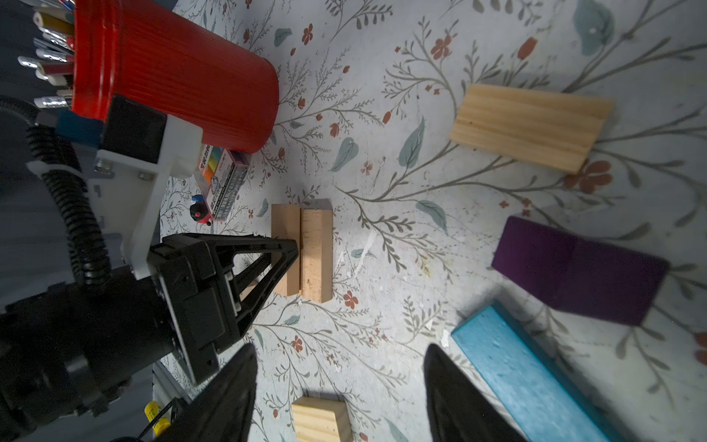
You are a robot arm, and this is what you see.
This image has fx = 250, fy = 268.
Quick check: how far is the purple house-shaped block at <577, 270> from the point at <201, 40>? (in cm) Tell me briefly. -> Straight line: 29.6cm.
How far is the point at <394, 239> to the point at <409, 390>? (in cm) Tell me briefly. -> roughly 9.9cm
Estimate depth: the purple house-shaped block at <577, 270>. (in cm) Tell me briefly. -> 9.7cm.
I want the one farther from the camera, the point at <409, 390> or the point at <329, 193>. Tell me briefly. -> Looks like the point at <329, 193>.
